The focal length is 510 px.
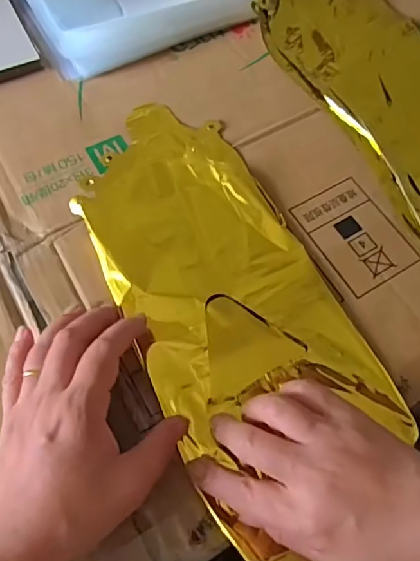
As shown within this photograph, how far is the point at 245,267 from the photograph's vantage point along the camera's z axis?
380 mm

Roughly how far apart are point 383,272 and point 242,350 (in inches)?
4.95

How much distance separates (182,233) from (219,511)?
0.190m

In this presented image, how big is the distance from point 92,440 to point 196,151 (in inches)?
9.68

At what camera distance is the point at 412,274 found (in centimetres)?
38.0

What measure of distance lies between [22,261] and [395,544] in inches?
12.01

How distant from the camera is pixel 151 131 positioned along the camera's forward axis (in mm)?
442

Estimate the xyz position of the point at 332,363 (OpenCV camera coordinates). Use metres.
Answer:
(0.084, 0.056, 0.347)

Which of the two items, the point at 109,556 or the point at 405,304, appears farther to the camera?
the point at 405,304

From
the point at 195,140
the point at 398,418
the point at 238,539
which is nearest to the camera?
the point at 238,539

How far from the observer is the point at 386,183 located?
416 millimetres

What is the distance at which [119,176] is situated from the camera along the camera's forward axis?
415mm

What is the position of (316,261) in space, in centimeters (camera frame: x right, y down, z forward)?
(8.3, -1.5, 38.7)

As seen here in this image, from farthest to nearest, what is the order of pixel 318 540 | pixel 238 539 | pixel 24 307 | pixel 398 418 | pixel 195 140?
pixel 195 140
pixel 24 307
pixel 398 418
pixel 238 539
pixel 318 540

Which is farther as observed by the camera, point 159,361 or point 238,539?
point 159,361

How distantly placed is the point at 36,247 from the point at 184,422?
6.87 inches

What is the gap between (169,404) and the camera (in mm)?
344

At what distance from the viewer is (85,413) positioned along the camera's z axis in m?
0.284

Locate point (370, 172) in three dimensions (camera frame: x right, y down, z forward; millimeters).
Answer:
(137, -92, 419)

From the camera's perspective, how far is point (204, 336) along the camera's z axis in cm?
35.7

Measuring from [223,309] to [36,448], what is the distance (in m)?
0.152

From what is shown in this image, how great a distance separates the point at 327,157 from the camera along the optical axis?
16.83 inches

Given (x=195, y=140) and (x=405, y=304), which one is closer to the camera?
(x=405, y=304)
